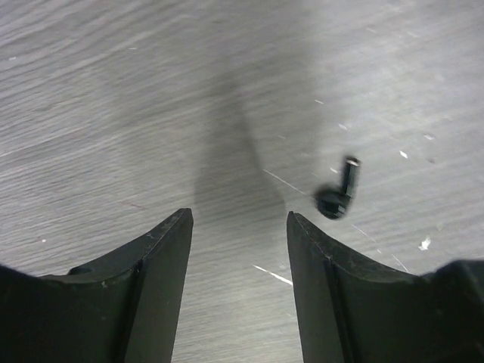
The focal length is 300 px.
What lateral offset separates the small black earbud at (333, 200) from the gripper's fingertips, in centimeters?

The off-center distance of the small black earbud at (333, 200) from the gripper centerline is 4.9 centimeters to the right.

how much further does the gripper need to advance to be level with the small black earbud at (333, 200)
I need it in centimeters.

In the gripper's forward direction, the gap from the tips to the small black earbud at (333, 200) measures 0.7 centimeters.

